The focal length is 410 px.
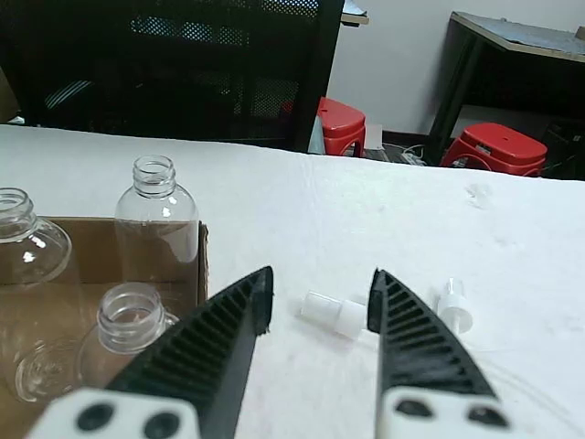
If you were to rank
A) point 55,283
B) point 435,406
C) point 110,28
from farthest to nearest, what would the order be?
point 110,28 → point 55,283 → point 435,406

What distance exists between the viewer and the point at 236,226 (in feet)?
1.263

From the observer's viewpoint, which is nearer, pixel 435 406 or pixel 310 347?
pixel 435 406

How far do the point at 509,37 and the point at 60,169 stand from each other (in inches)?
65.17

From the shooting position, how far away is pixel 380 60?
2.011 metres

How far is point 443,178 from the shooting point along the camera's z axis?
54.4 cm

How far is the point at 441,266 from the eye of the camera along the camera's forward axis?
0.394 metres

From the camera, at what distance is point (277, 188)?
0.451 m

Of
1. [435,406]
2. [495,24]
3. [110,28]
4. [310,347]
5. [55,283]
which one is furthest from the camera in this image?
[495,24]

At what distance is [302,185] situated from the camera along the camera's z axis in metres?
0.468

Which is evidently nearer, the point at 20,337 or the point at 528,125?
the point at 20,337

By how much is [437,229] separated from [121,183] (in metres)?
0.332

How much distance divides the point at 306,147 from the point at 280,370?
0.521m

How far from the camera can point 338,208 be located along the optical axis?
1.452 feet

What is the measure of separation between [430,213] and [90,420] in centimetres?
44.0

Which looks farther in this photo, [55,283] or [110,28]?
[110,28]

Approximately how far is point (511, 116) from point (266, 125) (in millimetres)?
1782

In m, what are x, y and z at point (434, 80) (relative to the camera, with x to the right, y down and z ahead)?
(0.671, -0.698, 2.067)

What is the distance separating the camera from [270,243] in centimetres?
37.3

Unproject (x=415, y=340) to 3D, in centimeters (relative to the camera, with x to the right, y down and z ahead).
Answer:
(2.8, 3.0, 10.1)

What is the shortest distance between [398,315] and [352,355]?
19.4 cm

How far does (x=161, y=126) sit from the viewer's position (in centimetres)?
66.9

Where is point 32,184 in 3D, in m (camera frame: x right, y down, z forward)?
(-0.250, -0.033, 0.386)
